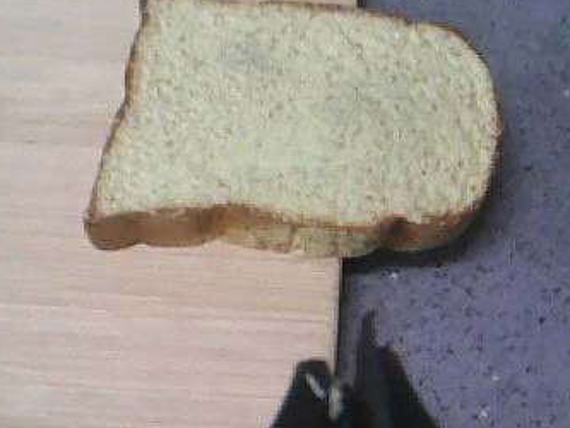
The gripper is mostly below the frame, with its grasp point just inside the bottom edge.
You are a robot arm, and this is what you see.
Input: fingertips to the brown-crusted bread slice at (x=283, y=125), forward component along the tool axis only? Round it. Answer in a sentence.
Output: The approach depth from the fingertips to the brown-crusted bread slice at (x=283, y=125) is about 19 cm.
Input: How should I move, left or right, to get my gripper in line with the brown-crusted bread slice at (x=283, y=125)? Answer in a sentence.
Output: Relative to the gripper, the brown-crusted bread slice at (x=283, y=125) is on the left.
